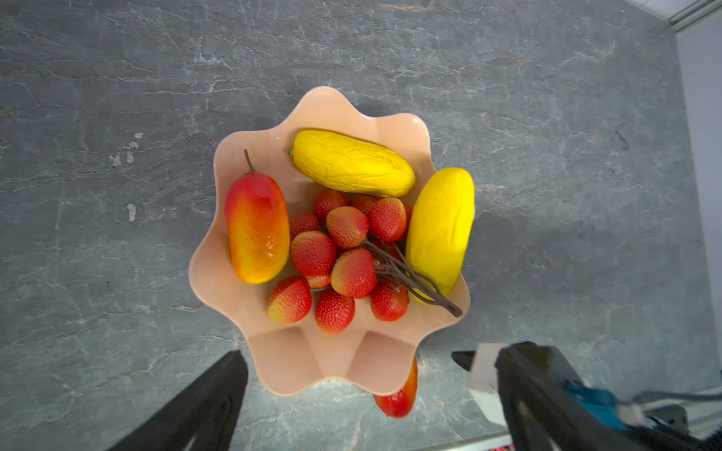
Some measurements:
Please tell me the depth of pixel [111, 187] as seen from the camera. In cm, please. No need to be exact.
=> Approximately 23 cm
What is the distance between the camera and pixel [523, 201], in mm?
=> Approximately 373 mm
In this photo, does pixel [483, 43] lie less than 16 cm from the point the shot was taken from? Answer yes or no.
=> No
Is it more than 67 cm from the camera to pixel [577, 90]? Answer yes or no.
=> No
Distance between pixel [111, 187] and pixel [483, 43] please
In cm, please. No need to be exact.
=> Approximately 49 cm
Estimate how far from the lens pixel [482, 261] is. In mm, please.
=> Approximately 340 mm
